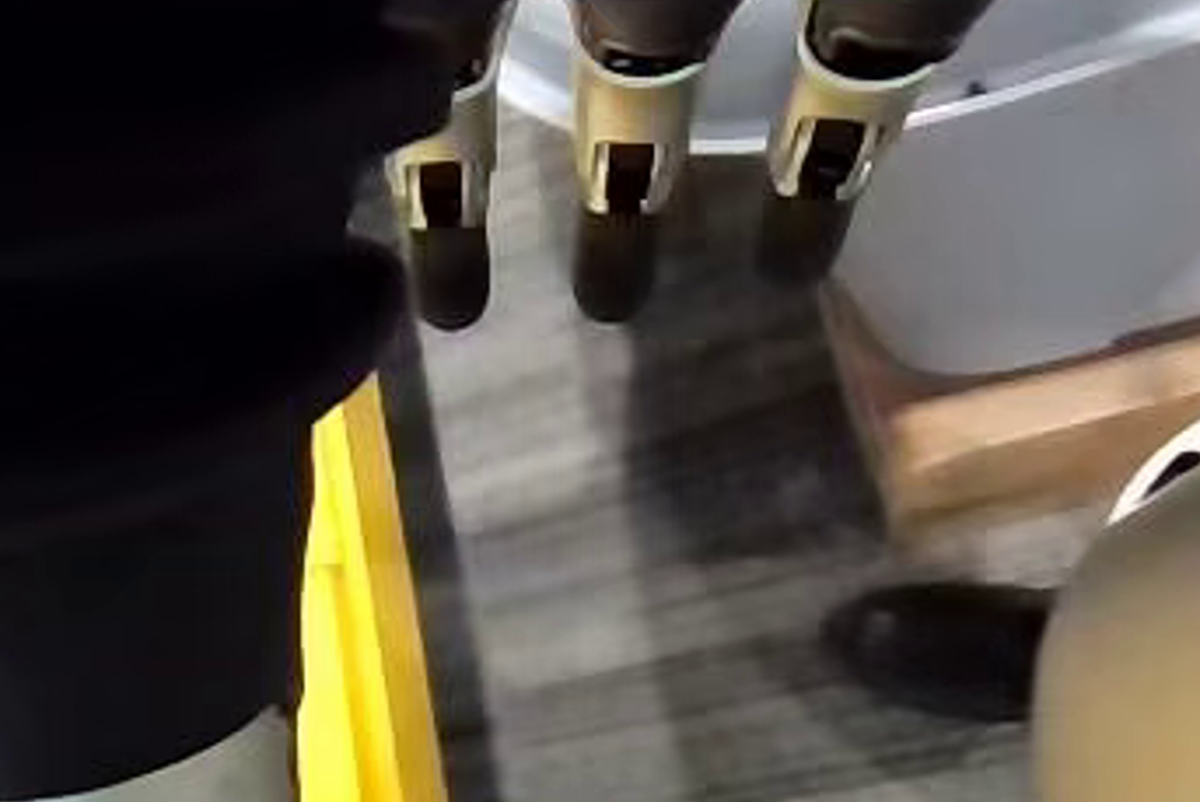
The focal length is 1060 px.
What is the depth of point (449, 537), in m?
0.676
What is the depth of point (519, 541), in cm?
65.9
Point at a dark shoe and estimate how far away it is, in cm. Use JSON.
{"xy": [946, 649], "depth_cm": 54.3}
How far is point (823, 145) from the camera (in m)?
0.143
